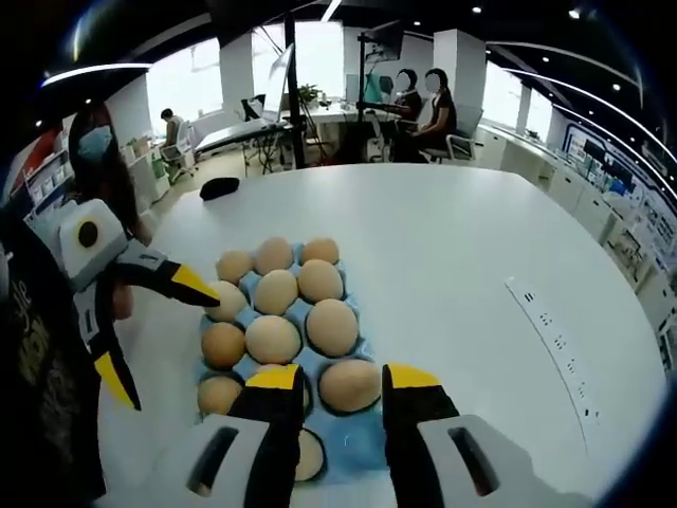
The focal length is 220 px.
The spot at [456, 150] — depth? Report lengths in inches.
67.1 in or so.
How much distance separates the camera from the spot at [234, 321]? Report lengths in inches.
Estimated at 6.8 in.
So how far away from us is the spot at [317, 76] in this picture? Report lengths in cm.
I'd say 299.7 cm.
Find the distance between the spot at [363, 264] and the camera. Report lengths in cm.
Looks like 27.8 cm.
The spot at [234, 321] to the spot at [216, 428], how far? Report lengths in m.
0.140 m or so.
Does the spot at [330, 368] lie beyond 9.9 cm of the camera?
yes
